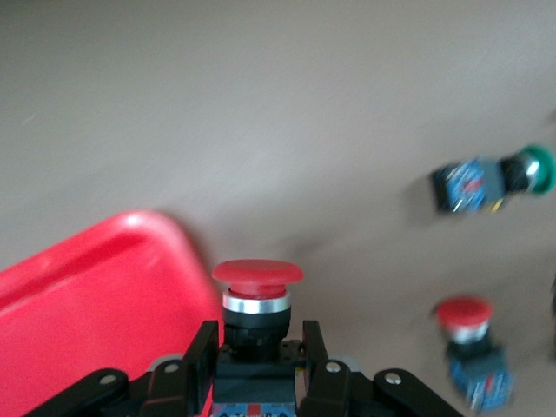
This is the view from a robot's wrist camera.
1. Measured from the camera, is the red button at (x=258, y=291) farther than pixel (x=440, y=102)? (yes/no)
No.
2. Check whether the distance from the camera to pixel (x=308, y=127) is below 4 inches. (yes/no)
No.
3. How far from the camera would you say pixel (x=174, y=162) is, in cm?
25.5 centimeters.
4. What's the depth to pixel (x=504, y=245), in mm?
274 millimeters.
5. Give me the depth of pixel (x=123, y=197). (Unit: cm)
25.4 centimeters.
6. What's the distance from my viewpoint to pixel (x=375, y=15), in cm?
26.3 centimeters.
